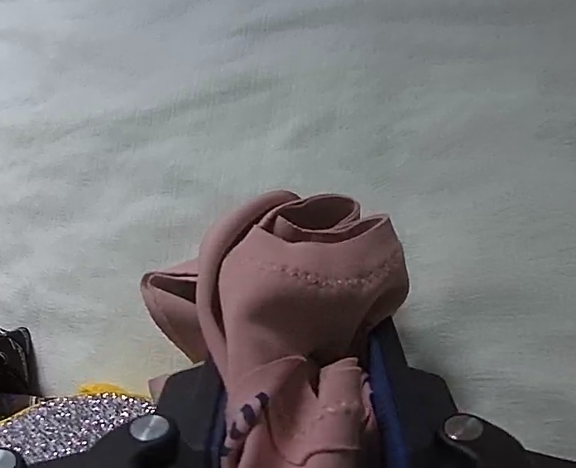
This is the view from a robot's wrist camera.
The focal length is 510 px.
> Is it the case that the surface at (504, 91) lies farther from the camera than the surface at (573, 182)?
Yep
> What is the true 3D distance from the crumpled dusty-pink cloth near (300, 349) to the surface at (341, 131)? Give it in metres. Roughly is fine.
0.10m
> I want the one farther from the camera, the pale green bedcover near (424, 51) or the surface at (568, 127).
The pale green bedcover near (424, 51)
